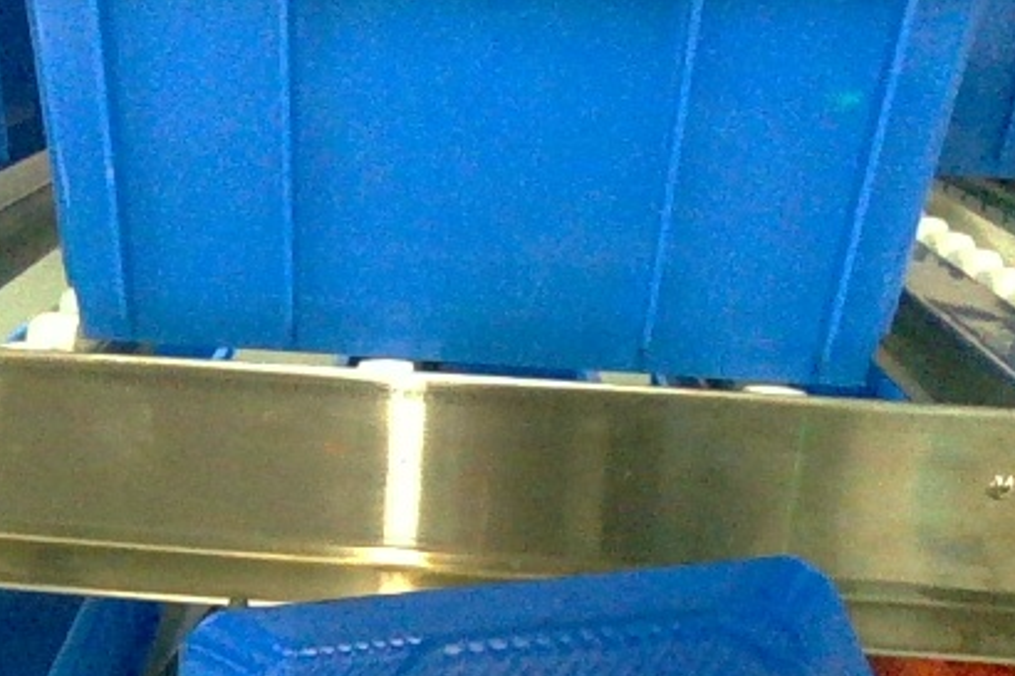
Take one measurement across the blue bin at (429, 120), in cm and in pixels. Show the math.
Physical size ≈ 30.6 cm
Opposite edges: (45, 107), (938, 138)
Size in the image = √((938 - 45)² + (138 - 107)²) = 894 px
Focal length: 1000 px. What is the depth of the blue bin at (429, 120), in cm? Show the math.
Distance = focal length × physical size / size in the image = 1000 × 30.6 / 894 = 34.2 cm
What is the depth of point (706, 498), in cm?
33.0
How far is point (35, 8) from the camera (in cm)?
34.1
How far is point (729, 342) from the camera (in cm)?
36.8
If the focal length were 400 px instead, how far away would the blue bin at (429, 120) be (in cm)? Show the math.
Distance = focal length × physical size / size in the image = 400 × 30.6 / 894 = 13.7 cm
